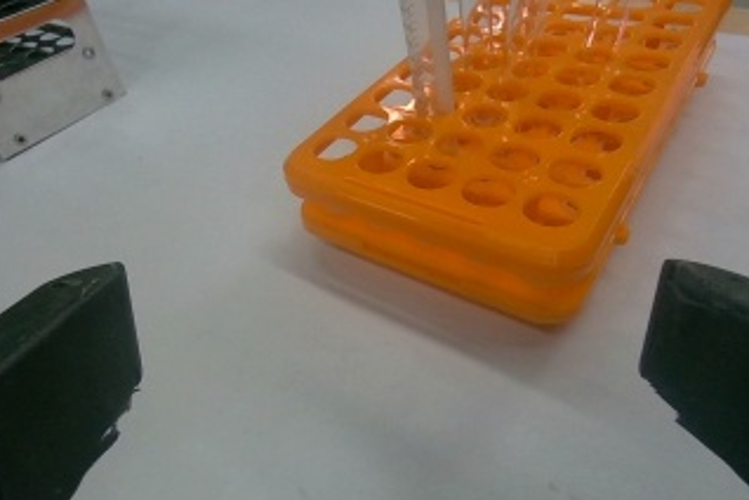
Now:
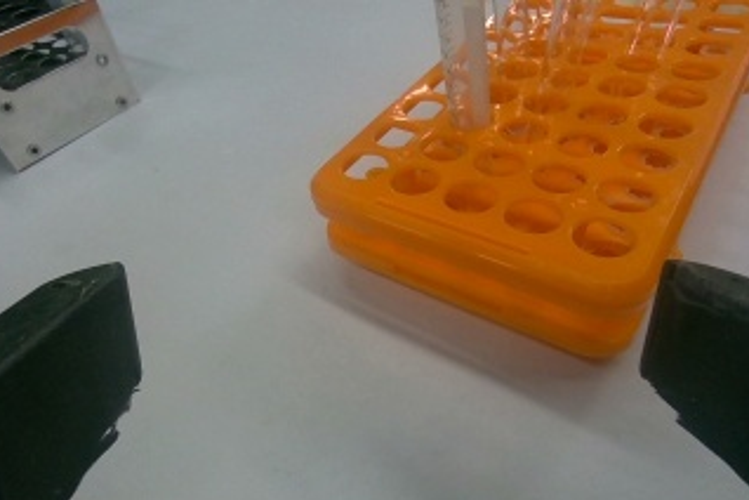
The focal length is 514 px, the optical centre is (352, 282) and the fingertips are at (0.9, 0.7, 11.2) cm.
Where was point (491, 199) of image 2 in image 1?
[450, 176]
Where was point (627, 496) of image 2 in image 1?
[573, 449]
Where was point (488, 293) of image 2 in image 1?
[448, 265]
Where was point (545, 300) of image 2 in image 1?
[499, 269]
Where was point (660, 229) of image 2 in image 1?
[604, 202]
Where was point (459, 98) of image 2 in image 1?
[426, 87]
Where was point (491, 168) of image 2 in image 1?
[451, 149]
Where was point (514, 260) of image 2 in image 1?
[469, 231]
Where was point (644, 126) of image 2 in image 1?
[595, 111]
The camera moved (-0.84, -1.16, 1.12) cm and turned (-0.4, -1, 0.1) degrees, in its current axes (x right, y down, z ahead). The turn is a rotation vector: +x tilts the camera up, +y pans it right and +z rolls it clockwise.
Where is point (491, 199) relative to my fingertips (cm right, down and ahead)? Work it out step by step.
In image 1: (450, 176)
Lens distortion: small
Corrected for the turn = (450, 176) rotated by (0.4, 1, -0.1) degrees = (459, 172)
Shift in x = 459 − 491 = -32 px
Pixels from centre = 459 − 352 = 107 px
Depth = (focal length × move right − pixels from centre × move ahead) ÷ shift = (514 × (-0.84) − 107 × 1.12) ÷ (-32) = (-431.76 − 119.84) ÷ (-32) = -551.6 ÷ (-32) = 17.2 cm
Right of the camera = (x − centre x) × depth ÷ focal length = (491 − 352) × 17.2 ÷ 514 = 4.7 cm
Down from the camera = (y − centre y) × depth ÷ focal length = (199 − 282) × 17.2 ÷ 514 = -2.8 cm
Offset = (right, down, depth) − fingertips = (4.7, -2.8, 17.2) − (0.9, 0.7, 11.2) = (3.8, -3.5, 6.0) cm
Is that point where the fingertips would close? no
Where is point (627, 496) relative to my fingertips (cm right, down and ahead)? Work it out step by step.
In image 1: (573, 449)
Lens distortion: small
Corrected for the turn = (573, 449) rotated by (0.4, 1, -0.1) degrees = (583, 446)
Shift in y = 446 − 496 = -50 px
Pixels from centre = 446 − 282 = 164 px
Depth = (focal length × move down − pixels from centre × move ahead) ÷ shift = (514 × (-1.16) − 164 × 1.12) ÷ (-50) = (-596.24 − 183.68) ÷ (-50) = -779.92 ÷ (-50) = 15.6 cm
Right of the camera = (x − centre x) × depth ÷ focal length = (627 − 352) × 15.6 ÷ 514 = 8.3 cm
Down from the camera = (y − centre y) × depth ÷ focal length = (496 − 282) × 15.6 ÷ 514 = 6.5 cm
Offset = (right, down, depth) − fingertips = (8.3, 6.5, 15.6) − (0.9, 0.7, 11.2) = (7.4, 5.8, 4.4) cm
Is that point where the fingertips would close? no
